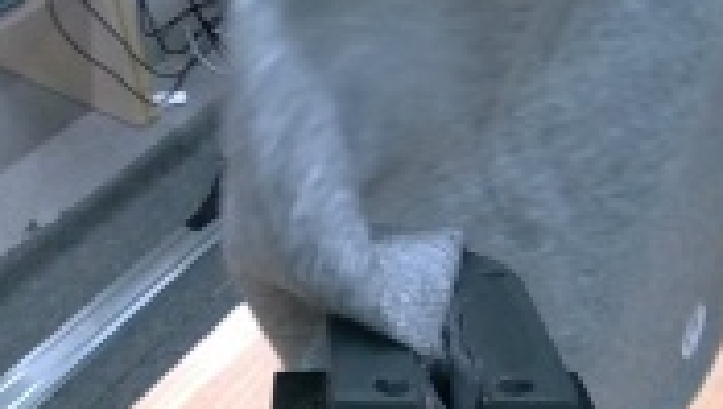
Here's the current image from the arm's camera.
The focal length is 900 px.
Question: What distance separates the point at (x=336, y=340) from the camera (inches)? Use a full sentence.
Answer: In camera coordinates, the point at (x=336, y=340) has a depth of 3.7 in.

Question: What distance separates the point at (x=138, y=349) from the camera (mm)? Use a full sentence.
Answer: Along the camera's viewing axis, the point at (x=138, y=349) is 1337 mm out.

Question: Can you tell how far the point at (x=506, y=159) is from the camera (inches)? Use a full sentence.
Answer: Along the camera's viewing axis, the point at (x=506, y=159) is 4.9 in out.

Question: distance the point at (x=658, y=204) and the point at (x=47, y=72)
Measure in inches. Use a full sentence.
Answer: A string stretched from the point at (x=658, y=204) to the point at (x=47, y=72) would measure 73.2 in.

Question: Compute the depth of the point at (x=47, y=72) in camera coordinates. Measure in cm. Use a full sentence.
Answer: From the lens, the point at (x=47, y=72) is about 185.7 cm away.

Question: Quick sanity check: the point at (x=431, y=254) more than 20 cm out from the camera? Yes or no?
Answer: no

